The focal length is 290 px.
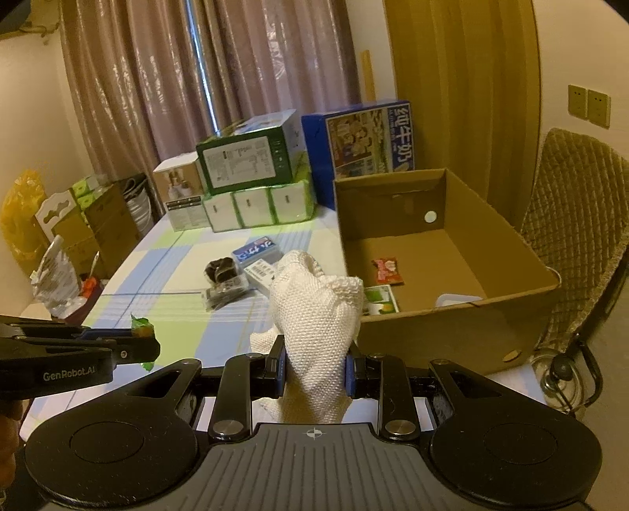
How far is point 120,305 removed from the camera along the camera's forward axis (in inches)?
21.06

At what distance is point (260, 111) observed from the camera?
1444 mm

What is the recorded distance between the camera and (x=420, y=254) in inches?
20.04

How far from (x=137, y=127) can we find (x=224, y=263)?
5.042 feet

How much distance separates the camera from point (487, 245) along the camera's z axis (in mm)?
377

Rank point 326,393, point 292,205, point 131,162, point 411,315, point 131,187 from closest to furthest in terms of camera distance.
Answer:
point 326,393, point 411,315, point 292,205, point 131,187, point 131,162

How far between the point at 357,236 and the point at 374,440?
0.53m

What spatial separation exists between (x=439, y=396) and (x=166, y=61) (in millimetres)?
1895

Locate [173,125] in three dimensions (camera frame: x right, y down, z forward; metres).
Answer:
(-0.839, -0.874, 1.458)

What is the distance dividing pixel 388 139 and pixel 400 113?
8.1 cm

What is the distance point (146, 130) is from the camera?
143.3 cm

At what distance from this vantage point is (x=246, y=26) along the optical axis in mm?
1134

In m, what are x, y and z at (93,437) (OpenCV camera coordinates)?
(-0.047, 0.035, 0.042)

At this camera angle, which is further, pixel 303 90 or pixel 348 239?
pixel 303 90

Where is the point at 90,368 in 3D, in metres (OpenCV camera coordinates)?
(-0.115, 0.050, 0.114)

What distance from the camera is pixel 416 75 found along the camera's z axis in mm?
636

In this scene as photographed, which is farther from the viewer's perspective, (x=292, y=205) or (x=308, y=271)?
(x=292, y=205)

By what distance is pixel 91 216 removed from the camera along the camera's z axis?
105.9 cm

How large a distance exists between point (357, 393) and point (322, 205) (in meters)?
0.66

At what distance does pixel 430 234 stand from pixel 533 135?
63.9 cm

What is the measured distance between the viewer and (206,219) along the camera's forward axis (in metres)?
0.72

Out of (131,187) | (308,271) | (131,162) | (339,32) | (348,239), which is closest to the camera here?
(308,271)

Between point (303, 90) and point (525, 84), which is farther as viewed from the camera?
point (303, 90)
